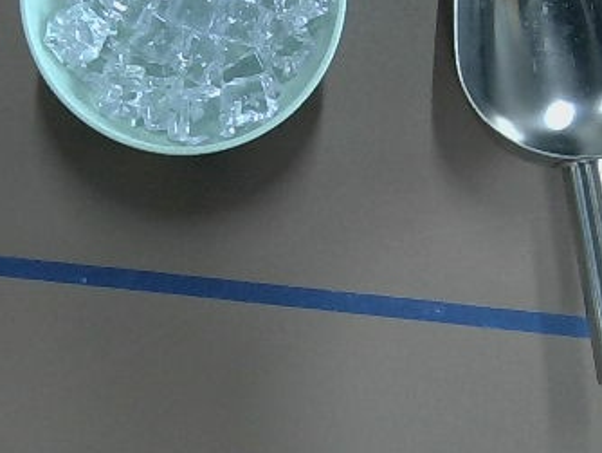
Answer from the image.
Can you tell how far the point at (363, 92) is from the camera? 40.1 cm
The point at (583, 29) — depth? 38.1 cm
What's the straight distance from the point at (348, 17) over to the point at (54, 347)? 21.2 cm
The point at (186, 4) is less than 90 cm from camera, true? yes
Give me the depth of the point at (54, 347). 39.9 cm
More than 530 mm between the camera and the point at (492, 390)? no
